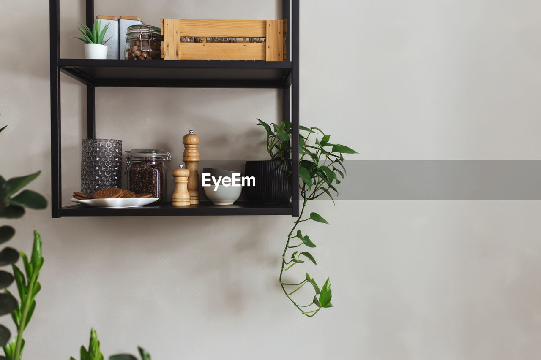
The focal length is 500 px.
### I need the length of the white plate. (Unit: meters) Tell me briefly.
About 0.22 m.

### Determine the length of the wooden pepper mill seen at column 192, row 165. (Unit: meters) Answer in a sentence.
I'd say 0.21 m.

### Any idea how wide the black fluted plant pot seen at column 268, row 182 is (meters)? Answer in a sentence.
My estimate is 0.13 m.

